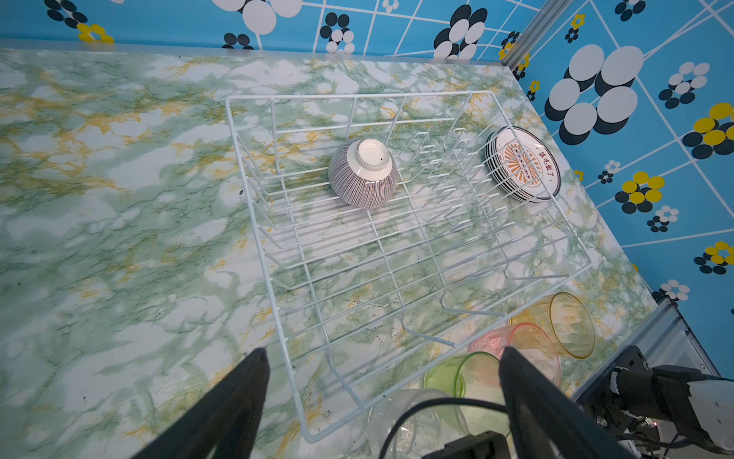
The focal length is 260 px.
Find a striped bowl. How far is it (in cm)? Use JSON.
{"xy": [363, 169], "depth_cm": 36.5}
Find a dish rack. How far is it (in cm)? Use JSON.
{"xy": [391, 282], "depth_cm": 39.6}
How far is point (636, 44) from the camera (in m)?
0.584
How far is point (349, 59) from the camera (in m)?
0.559
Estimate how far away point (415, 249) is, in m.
0.433
